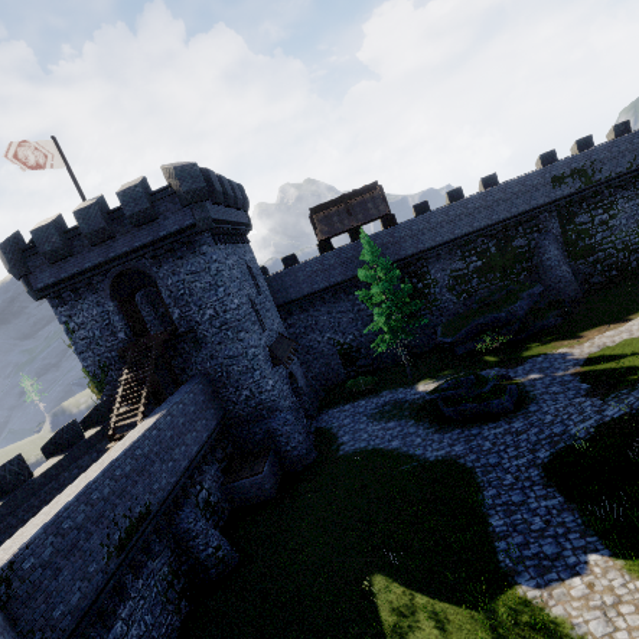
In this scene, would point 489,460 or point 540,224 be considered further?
point 540,224

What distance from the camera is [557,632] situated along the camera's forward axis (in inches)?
422

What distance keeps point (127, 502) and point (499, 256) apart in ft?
107

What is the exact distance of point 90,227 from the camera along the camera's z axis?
2402 cm

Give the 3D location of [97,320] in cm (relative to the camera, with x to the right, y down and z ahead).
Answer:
(-1234, 19, 2588)

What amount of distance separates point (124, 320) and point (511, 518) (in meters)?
21.7

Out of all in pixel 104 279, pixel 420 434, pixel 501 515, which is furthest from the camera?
pixel 104 279

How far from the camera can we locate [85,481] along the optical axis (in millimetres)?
14166

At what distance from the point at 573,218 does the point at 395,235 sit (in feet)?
45.4

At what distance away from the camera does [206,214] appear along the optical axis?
2438cm

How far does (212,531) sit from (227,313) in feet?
37.4

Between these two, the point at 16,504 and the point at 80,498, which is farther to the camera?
the point at 16,504

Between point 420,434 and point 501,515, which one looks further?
point 420,434

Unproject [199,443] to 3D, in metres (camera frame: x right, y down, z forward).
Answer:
(-5.75, 6.02, 21.73)

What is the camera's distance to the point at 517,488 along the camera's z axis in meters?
16.3

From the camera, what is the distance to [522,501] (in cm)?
1548

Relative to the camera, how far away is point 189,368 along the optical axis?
85.4 ft

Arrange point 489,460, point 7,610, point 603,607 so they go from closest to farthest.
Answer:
point 7,610, point 603,607, point 489,460

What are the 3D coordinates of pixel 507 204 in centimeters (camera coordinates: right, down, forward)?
(1446, -871, 3648)

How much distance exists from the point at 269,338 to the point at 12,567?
19859 millimetres

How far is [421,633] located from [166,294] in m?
19.9

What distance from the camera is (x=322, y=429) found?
29.8 m

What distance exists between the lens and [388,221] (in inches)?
1608
